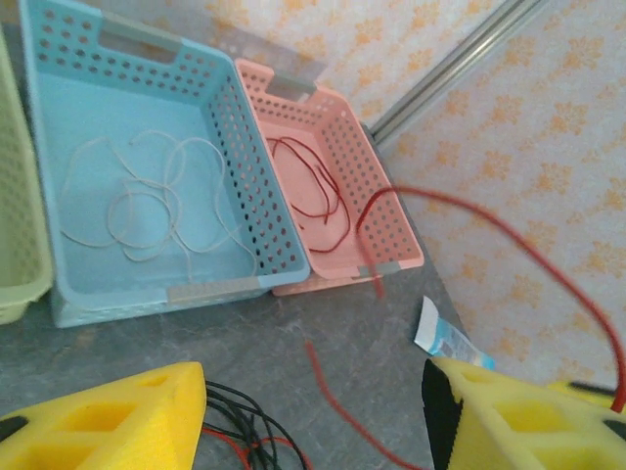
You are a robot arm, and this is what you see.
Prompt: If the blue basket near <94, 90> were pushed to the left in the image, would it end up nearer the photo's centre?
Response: No.

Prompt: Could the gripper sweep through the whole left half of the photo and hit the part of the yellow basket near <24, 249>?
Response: Yes.

